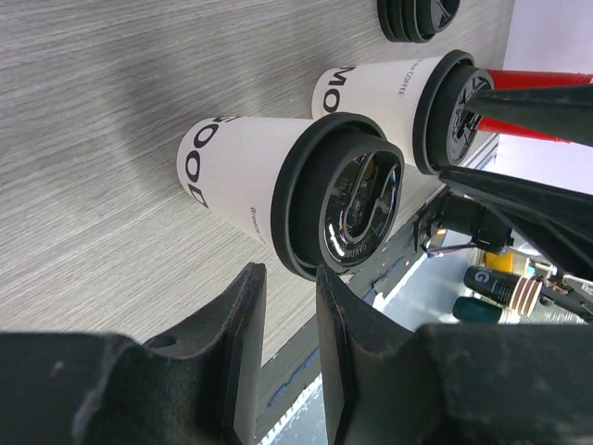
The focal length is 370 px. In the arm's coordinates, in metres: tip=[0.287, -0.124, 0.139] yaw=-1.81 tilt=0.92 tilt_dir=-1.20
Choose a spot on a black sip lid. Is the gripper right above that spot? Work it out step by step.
Black sip lid: at (409, 20)
Where the gripper would land: (141, 199)
Error right in the image ≈ 0.265 m
Error up in the image ≈ 0.119 m
Image right, in the arm's axes = (cos(yaw), sin(yaw)) = (cos(-1.81), sin(-1.81)) = (-0.237, -0.972)
Image up, in the arm's axes = (-sin(yaw), cos(yaw)) = (0.972, -0.237)
Move = error right × image right + error up × image up = 0.265 × (-0.237, -0.972) + 0.119 × (0.972, -0.237) = (0.053, -0.286) m
Goal = tip + move = (0.287, -0.124) + (0.053, -0.286) = (0.340, -0.410) m
Length of the move = √(0.053² + (-0.286)²) = 0.291 m
Lined up (within 0.02 m)? 0.291 ≥ 0.02, so no
